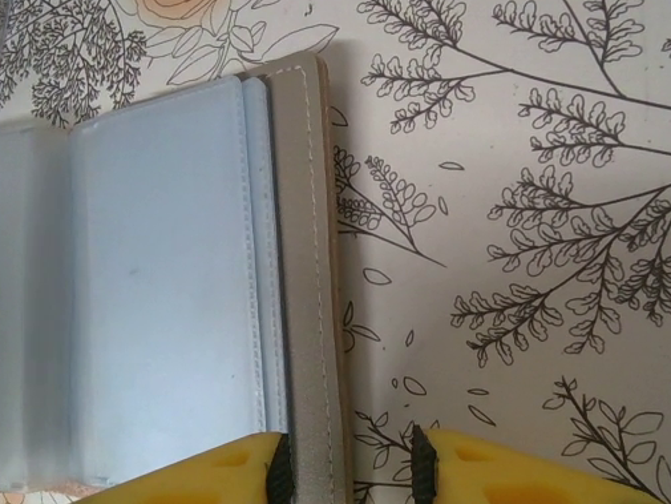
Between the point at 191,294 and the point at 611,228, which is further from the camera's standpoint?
the point at 191,294

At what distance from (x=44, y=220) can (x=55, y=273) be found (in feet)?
0.047

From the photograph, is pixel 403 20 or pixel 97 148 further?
pixel 97 148

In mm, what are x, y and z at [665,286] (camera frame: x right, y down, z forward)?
(56, 6, 86)

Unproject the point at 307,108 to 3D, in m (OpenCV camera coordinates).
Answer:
(-0.006, -0.030, 0.109)

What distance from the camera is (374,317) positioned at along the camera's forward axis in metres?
0.109

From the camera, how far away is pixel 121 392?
0.128m

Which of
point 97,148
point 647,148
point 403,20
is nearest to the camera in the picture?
point 647,148

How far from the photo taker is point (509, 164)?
0.099 metres

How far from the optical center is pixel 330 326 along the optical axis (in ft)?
0.345

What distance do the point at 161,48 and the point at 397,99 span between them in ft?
0.234

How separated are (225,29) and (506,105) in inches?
2.92

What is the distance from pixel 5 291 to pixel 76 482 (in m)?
0.053

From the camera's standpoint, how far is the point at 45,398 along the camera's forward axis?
137 mm

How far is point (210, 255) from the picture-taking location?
4.62 inches

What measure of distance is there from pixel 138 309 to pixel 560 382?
9.5cm

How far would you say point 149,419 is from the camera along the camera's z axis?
0.123 metres

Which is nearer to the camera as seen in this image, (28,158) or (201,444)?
(201,444)

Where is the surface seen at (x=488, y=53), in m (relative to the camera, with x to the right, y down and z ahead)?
(0.030, -0.039, 0.102)

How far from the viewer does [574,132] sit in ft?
0.308

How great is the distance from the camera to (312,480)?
0.345 feet

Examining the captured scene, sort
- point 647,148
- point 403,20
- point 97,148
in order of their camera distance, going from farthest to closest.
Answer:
1. point 97,148
2. point 403,20
3. point 647,148

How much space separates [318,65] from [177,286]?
5.9 cm
